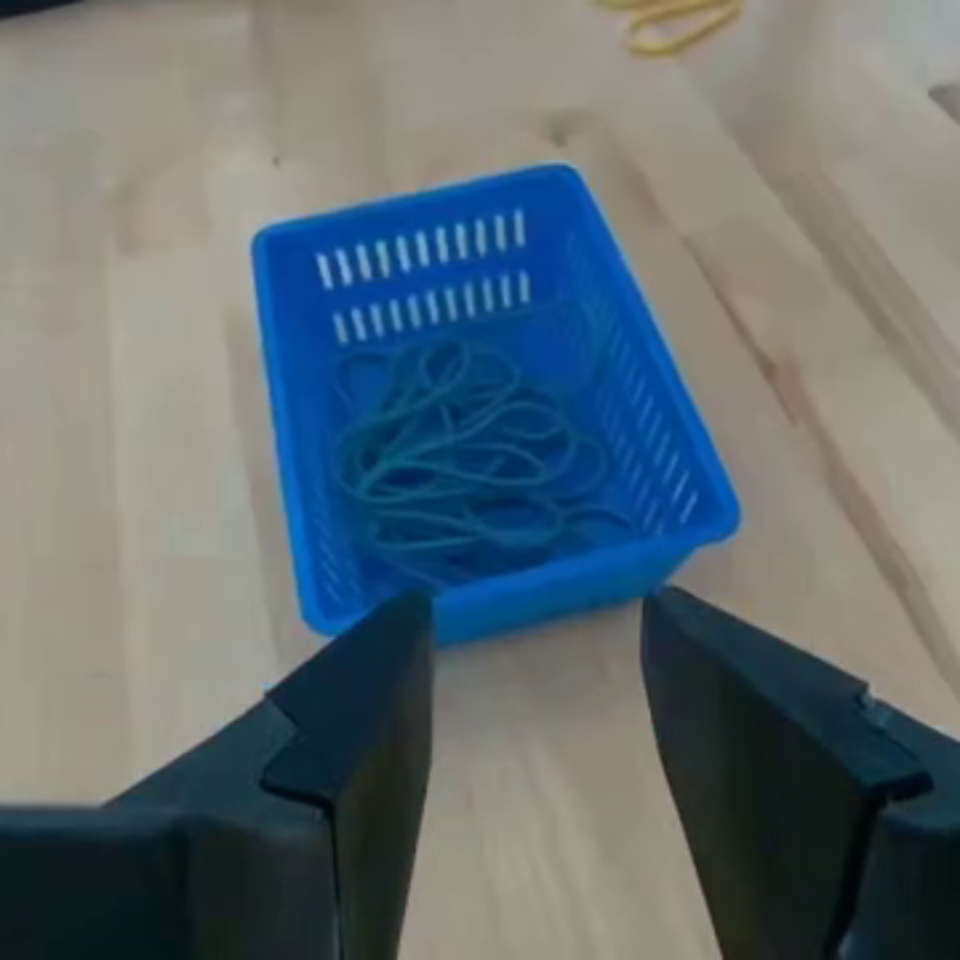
Q: Distance between end-effector fingertips and the blue basket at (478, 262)? Use m. No need to be exact. Answer in a sentence.
A: Right now, the blue basket is 0.22 meters from the gripper tips.
